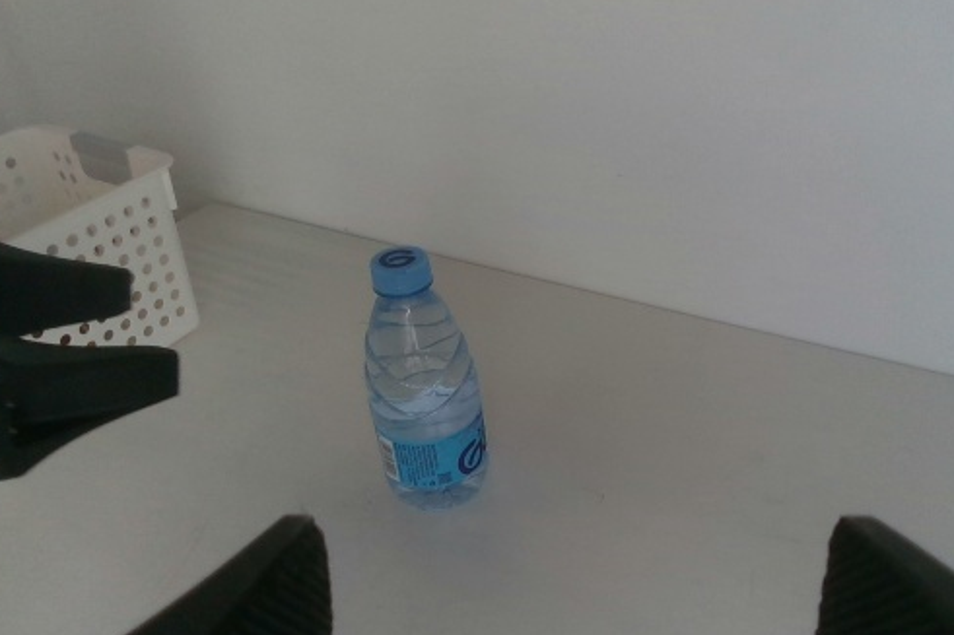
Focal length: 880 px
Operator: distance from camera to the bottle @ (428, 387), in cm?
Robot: 48.3 cm
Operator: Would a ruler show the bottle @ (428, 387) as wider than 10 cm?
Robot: No
